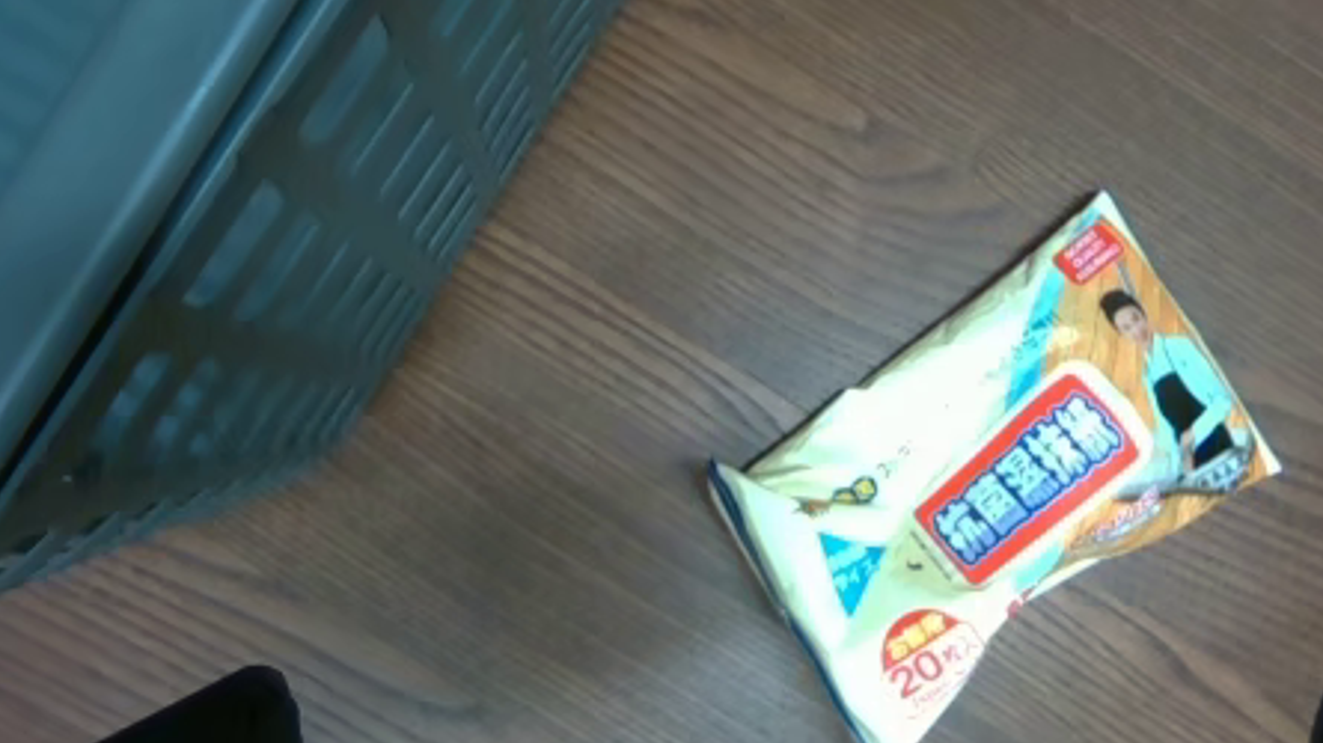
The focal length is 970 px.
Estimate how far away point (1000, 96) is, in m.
0.418
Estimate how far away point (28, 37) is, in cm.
35.5
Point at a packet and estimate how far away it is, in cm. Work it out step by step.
Pixel: (1045, 438)
Edge pixels: (791, 629), (1200, 344)
Span in pixels = √((1200 − 791)² + (629 − 344)²) = 499 px
Physical span ≈ 19.9 cm
Depth = focal length × physical span ÷ span in pixels = 970 × 19.9 ÷ 499 = 38.7 cm
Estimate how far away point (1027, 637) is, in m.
0.399
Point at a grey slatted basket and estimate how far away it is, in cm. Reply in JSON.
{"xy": [162, 203], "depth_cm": 13.4}
